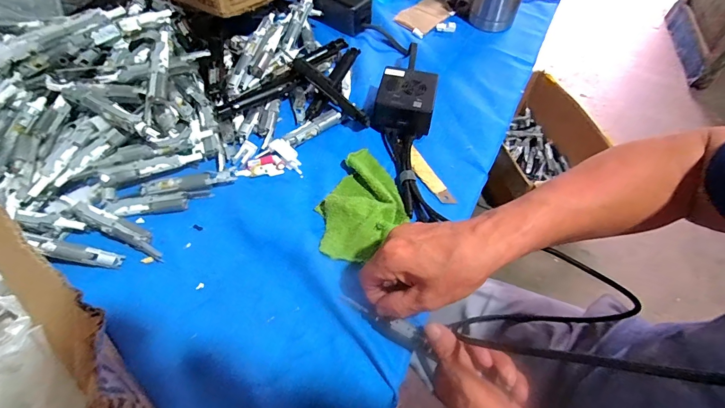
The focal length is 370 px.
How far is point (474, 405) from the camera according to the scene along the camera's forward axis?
28.9 centimetres

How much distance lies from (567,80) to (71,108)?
1.590m

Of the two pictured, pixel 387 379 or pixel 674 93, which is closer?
pixel 387 379

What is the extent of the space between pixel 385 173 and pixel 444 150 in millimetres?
89

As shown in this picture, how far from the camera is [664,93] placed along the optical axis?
137.9 centimetres

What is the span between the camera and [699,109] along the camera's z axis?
132.2 centimetres

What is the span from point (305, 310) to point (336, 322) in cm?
3.2

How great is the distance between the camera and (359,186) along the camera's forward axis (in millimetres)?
434

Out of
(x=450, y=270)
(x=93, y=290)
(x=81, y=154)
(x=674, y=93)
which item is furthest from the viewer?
(x=674, y=93)

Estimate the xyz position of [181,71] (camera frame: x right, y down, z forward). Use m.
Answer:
(-0.229, -0.169, 0.465)

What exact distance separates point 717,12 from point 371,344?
73.67 inches

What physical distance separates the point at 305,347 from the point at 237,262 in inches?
4.48

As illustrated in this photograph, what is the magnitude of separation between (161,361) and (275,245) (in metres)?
0.143

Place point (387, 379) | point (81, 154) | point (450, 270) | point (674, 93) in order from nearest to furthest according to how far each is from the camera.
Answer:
point (450, 270), point (387, 379), point (81, 154), point (674, 93)

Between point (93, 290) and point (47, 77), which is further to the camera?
point (47, 77)

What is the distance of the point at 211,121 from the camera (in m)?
0.457

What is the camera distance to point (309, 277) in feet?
1.197

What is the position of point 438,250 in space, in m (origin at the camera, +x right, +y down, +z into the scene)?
(0.060, 0.037, 0.291)

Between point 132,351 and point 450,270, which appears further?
point 132,351

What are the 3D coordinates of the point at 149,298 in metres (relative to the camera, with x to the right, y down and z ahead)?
(-0.209, 0.093, 0.360)

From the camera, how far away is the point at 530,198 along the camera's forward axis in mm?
306

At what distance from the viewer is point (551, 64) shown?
58.42 inches

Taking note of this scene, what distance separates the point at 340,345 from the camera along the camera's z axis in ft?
1.124
